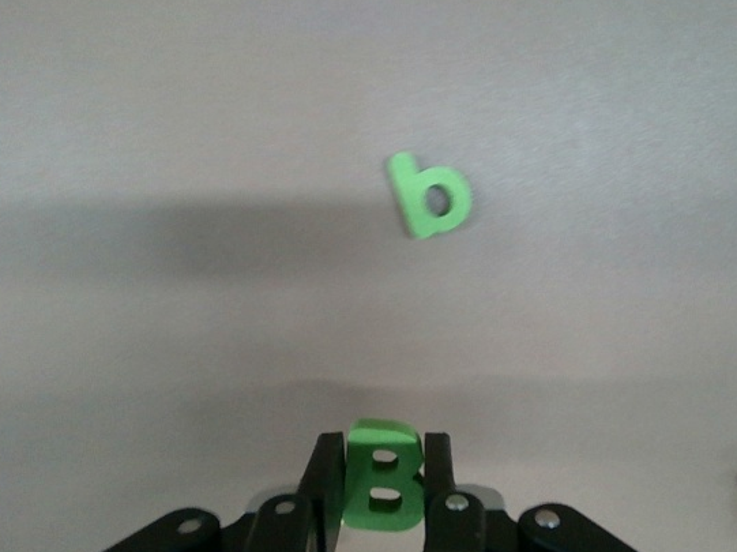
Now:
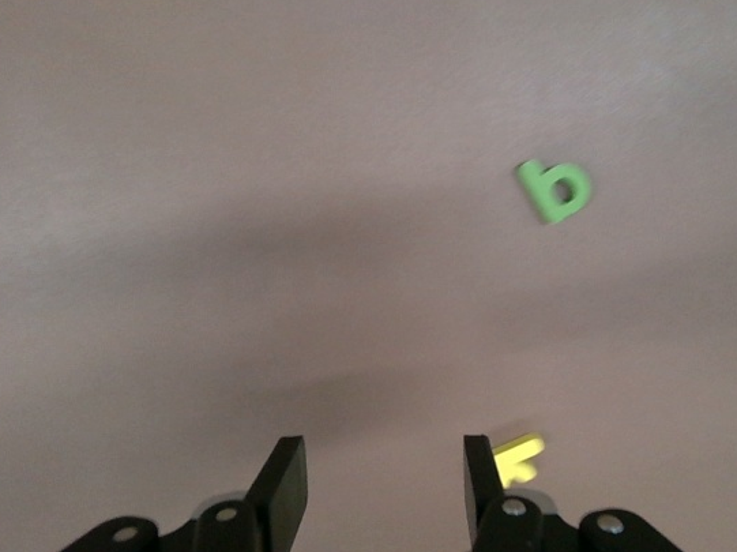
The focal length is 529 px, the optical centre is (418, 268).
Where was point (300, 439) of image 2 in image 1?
on the gripper
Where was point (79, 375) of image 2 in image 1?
out of view
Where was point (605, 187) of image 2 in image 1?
[493, 209]
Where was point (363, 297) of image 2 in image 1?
[163, 279]
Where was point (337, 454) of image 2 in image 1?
[93, 472]
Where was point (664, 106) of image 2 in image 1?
[582, 127]
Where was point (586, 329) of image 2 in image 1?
[437, 380]
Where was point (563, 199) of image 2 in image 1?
[436, 210]
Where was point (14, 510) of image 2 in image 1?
out of view
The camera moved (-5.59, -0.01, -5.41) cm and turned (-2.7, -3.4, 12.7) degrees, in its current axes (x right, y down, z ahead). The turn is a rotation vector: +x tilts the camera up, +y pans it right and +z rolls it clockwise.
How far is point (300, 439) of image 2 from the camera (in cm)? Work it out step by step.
Same point in image 1: it moves with the camera, so can't triangulate
Depth by eye ≈ 15.1 cm
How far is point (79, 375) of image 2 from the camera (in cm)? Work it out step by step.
Same point in image 1: out of view, so can't triangulate
Depth by eye ≈ 26.7 cm
